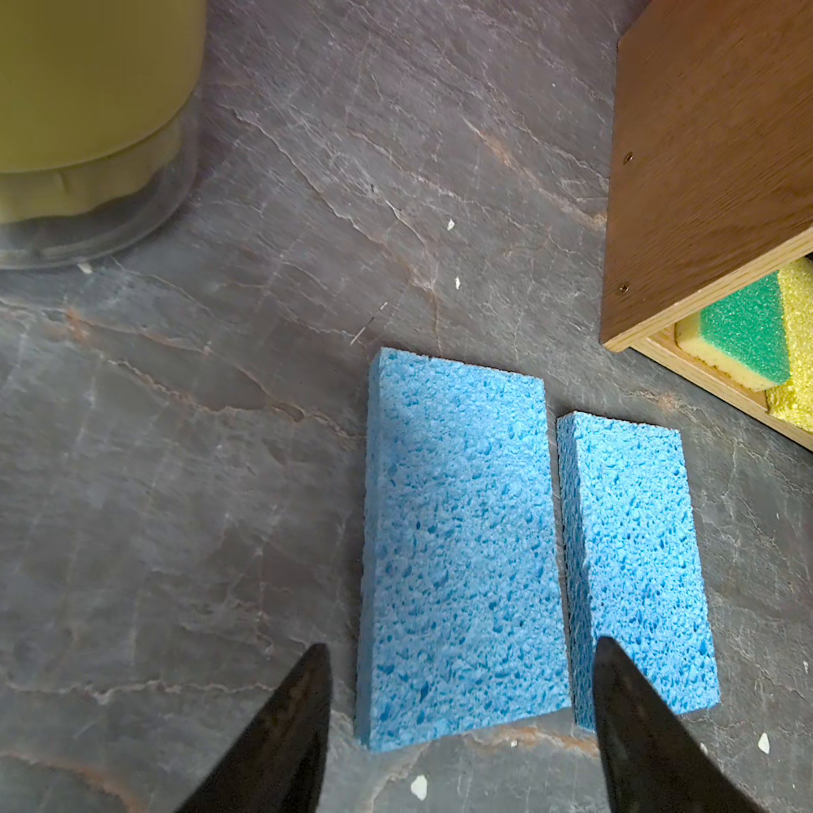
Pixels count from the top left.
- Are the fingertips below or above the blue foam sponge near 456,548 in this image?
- The fingertips appear below the blue foam sponge near 456,548 in the image.
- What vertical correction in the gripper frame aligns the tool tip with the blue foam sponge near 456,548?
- You'd move 1.1in down.
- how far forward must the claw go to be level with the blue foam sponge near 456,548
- Still 2.4in.
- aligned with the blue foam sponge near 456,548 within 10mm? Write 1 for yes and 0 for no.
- 0
